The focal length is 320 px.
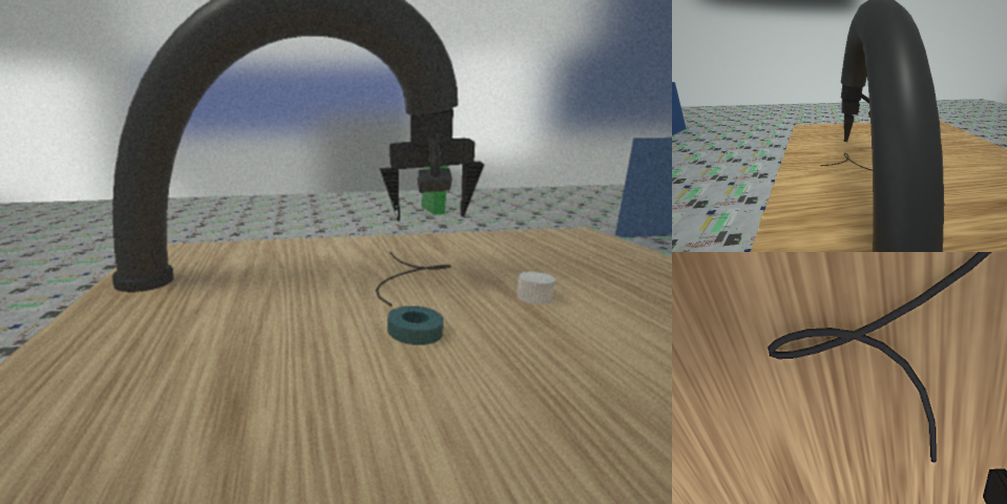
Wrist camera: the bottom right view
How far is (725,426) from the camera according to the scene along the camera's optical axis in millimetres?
211

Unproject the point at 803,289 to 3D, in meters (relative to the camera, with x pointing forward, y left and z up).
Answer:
(0.156, 0.017, 0.042)

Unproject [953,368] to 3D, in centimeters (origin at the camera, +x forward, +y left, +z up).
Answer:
(17.2, -6.1, 0.5)

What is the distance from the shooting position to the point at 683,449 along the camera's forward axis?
8.95 inches

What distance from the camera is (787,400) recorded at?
0.638 feet

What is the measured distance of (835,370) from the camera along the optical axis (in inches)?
7.07

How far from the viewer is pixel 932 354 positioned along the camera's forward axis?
16.9cm

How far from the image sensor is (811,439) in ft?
0.69

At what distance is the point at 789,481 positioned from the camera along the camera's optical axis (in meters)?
0.24

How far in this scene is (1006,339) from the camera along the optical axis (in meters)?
0.16

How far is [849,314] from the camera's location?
0.528 ft
